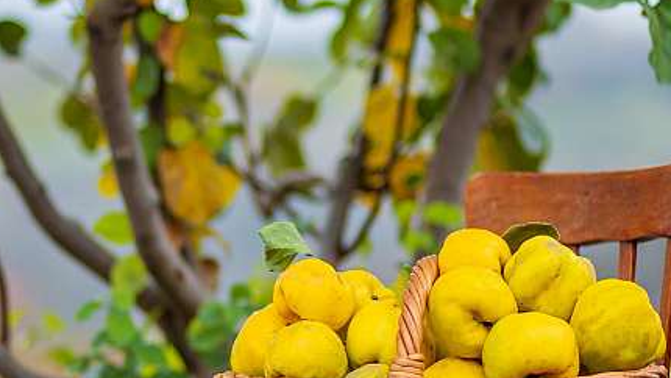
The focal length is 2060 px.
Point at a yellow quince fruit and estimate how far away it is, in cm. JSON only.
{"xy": [529, 349], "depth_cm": 171.1}
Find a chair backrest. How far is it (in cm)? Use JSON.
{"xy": [634, 224], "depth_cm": 211.6}
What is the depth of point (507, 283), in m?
1.806
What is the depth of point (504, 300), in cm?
176.4
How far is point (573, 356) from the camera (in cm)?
173.4
